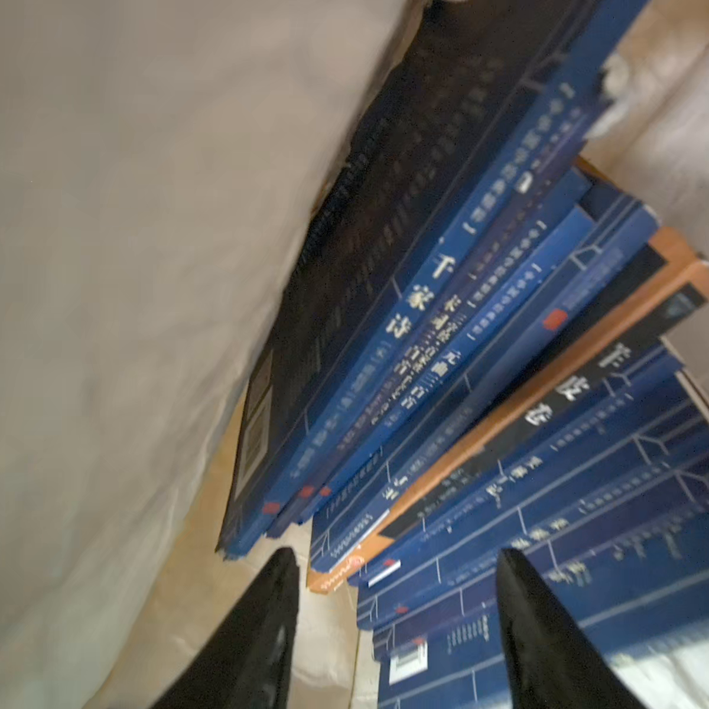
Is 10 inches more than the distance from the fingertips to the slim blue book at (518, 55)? Yes
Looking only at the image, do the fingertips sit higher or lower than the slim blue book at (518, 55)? Lower
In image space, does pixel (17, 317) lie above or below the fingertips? Above
